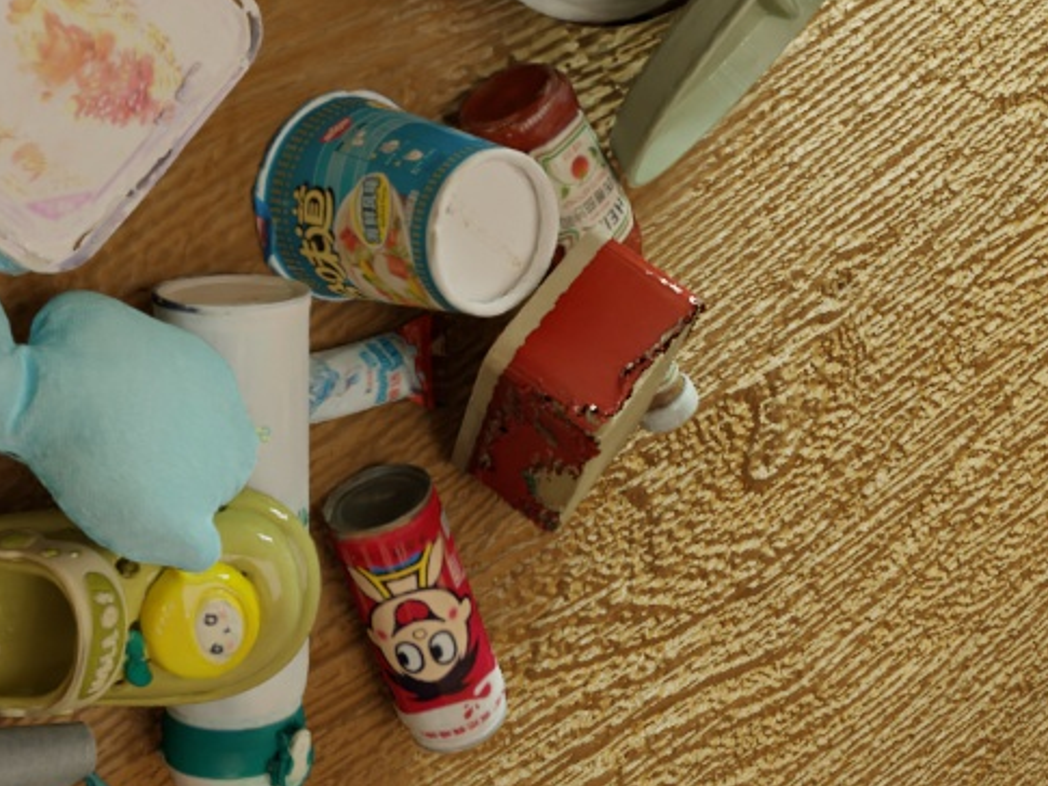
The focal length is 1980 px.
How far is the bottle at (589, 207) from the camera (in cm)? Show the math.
Opposite edges: (490, 74), (696, 410)
Physical span ≈ 19.0 cm
Span in the image = sqrt((696 - 490)^2 + (410 - 74)^2) = 394 px
Distance from the camera = focal length * physical span / span in the image = 1980 * 19.0 / 394 = 95.5 cm
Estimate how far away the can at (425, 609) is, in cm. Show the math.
Opposite edges: (363, 469), (471, 747)
Physical span ≈ 13.9 cm
Span in the image = sqrt((471 - 363)^2 + (747 - 469)^2) = 298 px
Distance from the camera = focal length * physical span / span in the image = 1980 * 13.9 / 298 = 92.4 cm
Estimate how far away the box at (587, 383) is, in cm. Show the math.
Opposite edges: (459, 467), (680, 284)
Physical span ≈ 12.9 cm
Span in the image = sqrt((680 - 459)^2 + (467 - 284)^2) = 287 px
Distance from the camera = focal length * physical span / span in the image = 1980 * 12.9 / 287 = 89.0 cm
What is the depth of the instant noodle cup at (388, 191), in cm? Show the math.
Opposite edges: (252, 205), (559, 205)
Physical span ≈ 13.2 cm
Span in the image = 559 - 252 = 307 px
Distance from the camera = focal length * physical span / span in the image = 1980 * 13.2 / 307 = 85.1 cm
